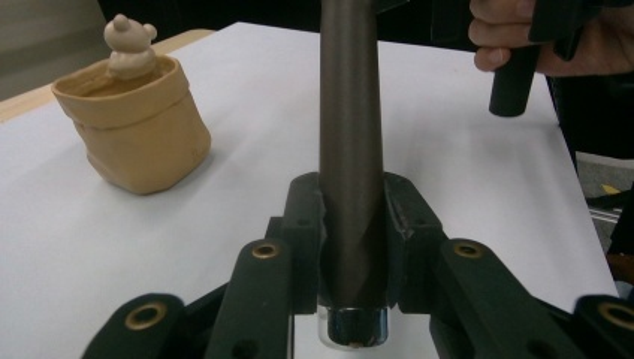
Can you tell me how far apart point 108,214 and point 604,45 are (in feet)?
1.135

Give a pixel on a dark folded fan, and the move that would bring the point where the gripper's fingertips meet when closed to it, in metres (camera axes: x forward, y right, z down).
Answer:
(349, 135), offset (-0.031, -0.002, -0.019)

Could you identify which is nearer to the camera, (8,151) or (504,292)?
(504,292)

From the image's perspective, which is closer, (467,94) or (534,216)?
(534,216)

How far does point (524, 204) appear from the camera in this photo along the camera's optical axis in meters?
0.236

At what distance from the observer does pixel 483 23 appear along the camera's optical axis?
8.03 inches

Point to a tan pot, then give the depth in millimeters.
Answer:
[135,124], 200 millimeters

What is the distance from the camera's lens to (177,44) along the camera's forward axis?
55.3 centimetres

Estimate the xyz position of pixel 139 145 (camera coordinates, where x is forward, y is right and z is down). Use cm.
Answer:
(20.8, -11.5, -2.2)

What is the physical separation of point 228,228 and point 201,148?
0.249 feet

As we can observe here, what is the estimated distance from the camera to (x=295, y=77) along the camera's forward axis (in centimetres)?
40.3

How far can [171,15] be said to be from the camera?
119.2 cm

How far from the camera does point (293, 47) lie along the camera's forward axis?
48.8cm

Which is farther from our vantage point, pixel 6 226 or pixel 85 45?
pixel 85 45

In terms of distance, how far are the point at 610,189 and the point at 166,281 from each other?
6.221ft

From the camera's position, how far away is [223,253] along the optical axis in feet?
0.647

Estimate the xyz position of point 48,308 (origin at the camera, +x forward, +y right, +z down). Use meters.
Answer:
(0.167, -0.140, 0.067)

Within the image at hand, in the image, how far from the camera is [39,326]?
16.0cm

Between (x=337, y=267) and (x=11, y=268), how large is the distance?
0.211m
